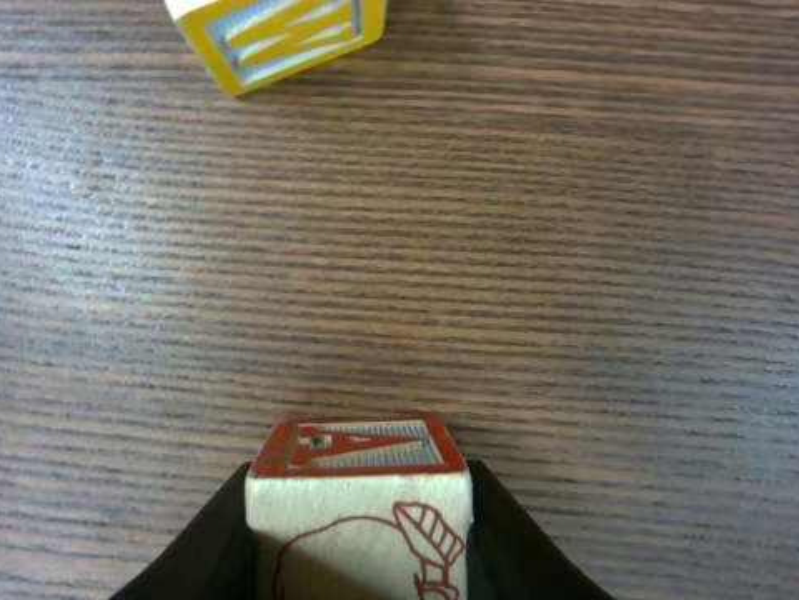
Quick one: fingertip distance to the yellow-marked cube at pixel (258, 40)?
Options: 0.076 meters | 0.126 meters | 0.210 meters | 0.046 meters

0.076 meters

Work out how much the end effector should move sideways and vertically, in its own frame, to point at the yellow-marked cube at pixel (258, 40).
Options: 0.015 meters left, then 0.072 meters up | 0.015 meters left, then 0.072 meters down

0.015 meters left, then 0.072 meters up

